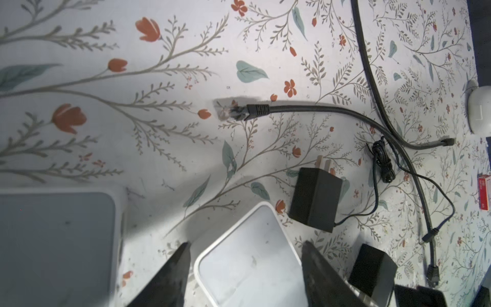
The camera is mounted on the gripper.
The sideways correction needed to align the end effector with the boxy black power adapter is 0.066 meters right.
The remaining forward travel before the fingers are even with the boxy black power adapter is 0.062 meters.
